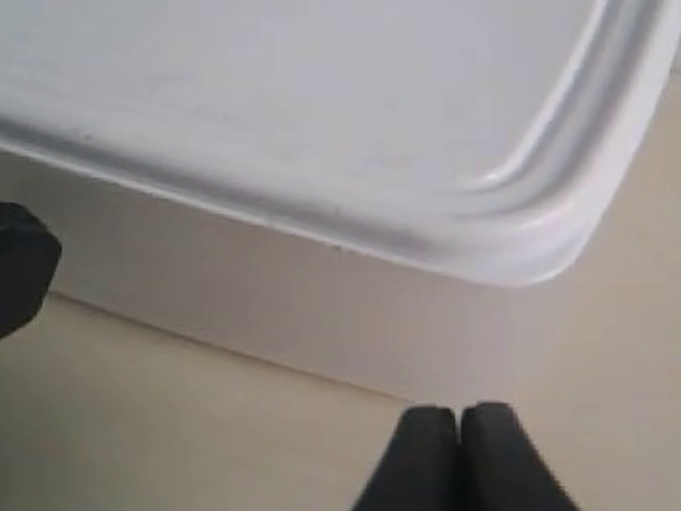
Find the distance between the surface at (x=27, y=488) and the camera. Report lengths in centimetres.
20.1 cm
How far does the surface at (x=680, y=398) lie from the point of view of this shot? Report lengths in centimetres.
21.1 cm
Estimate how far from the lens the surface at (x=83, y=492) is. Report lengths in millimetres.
200 mm
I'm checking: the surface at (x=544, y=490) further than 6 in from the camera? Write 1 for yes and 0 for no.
0
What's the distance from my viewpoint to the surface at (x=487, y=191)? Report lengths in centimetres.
16.3 cm
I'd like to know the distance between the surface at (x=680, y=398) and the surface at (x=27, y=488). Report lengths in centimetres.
13.9 cm
